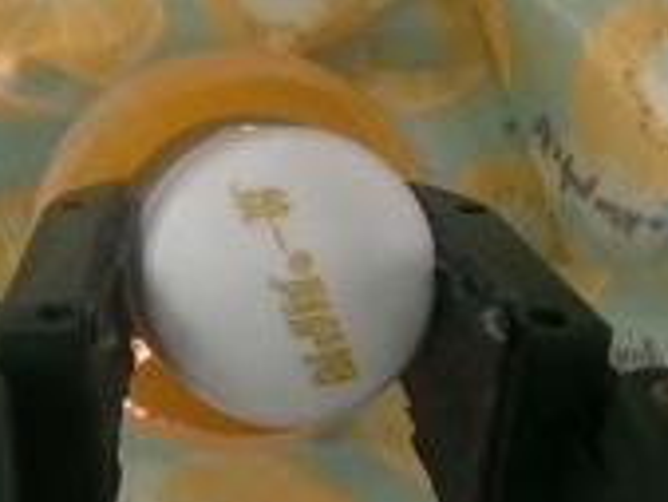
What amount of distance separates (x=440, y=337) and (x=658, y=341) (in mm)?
108

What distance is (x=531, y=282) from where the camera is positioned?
88 millimetres

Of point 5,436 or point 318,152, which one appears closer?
point 5,436

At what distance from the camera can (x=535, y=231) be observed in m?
0.236

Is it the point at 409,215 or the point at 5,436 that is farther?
the point at 409,215

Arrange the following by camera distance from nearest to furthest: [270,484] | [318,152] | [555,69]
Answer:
[318,152] → [270,484] → [555,69]

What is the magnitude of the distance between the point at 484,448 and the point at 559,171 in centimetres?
14.4

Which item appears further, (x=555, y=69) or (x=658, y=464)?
(x=555, y=69)

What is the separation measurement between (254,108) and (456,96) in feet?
0.418

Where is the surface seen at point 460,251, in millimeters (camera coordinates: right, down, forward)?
(13, 0, 95)

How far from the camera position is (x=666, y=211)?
20.6 cm

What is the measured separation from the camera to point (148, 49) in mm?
166

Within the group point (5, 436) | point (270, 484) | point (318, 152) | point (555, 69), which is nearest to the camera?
point (5, 436)

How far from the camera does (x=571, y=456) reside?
3.29 inches

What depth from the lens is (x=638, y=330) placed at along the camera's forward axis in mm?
191

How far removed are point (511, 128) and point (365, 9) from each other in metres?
0.064

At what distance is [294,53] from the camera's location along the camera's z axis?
198mm

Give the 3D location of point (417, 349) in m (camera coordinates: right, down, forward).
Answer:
(0.009, 0.011, 0.105)

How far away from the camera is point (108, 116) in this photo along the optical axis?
0.419 ft

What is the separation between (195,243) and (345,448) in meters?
0.103

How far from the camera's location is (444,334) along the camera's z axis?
3.72 inches

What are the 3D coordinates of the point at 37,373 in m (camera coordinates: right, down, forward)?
(-0.026, 0.011, 0.072)

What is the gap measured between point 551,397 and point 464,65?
0.175 metres
